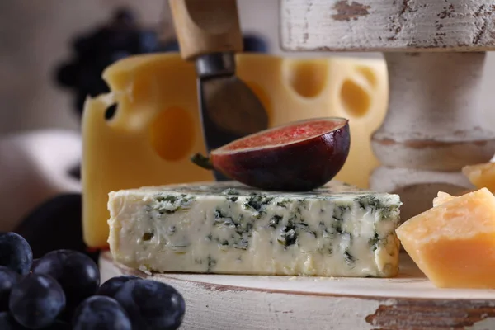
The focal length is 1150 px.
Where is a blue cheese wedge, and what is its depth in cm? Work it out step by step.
Pixel: (256, 231)
Edge pixels: (110, 226), (395, 236)
Size in pixels = √((395 − 110)² + (236 − 226)²) = 285 px
Physical size ≈ 10.2 cm
Depth = focal length × physical size / size in pixels = 1150 × 10.2 / 285 = 41.2 cm
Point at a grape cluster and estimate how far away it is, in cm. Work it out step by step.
Pixel: (114, 51)
Edge pixels: (56, 69), (261, 38)
Size in pixels = √((261 − 56)² + (69 − 38)²) = 207 px
Physical size ≈ 11.4 cm
Depth = focal length × physical size / size in pixels = 1150 × 11.4 / 207 = 63.3 cm
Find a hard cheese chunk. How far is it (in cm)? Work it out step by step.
Pixel: (178, 133)
Edge pixels: (84, 148), (386, 83)
Size in pixels = √((386 − 84)² + (148 − 83)²) = 309 px
Physical size ≈ 13.5 cm
Depth = focal length × physical size / size in pixels = 1150 × 13.5 / 309 = 50.2 cm
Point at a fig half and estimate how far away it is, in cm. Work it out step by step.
Pixel: (285, 155)
Edge pixels: (196, 163), (350, 143)
Size in pixels = √((350 − 196)² + (163 − 143)²) = 155 px
Physical size ≈ 5.8 cm
Depth = focal length × physical size / size in pixels = 1150 × 5.8 / 155 = 43.0 cm
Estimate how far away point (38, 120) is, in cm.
83.3
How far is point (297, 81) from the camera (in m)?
0.518
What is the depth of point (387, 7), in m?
0.414
